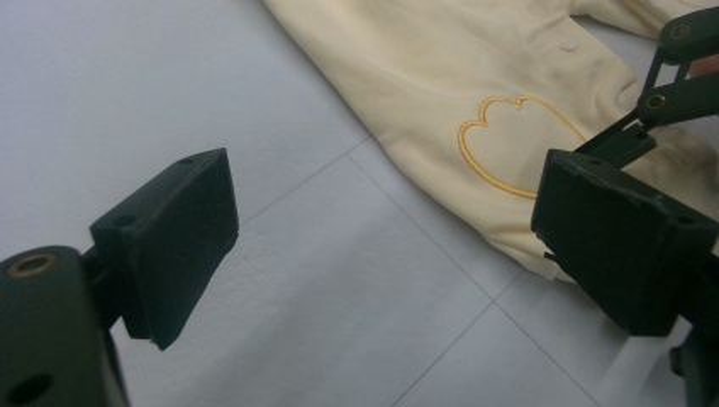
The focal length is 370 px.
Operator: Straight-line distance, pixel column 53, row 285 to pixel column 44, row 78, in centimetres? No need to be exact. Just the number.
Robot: 20
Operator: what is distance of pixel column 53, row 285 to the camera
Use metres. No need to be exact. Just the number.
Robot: 0.06
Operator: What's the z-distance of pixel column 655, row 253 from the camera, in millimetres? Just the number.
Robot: 66
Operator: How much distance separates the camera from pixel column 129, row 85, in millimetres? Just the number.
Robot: 195
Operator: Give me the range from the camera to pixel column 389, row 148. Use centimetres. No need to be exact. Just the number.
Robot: 18
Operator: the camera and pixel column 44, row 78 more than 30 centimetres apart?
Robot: Nope.
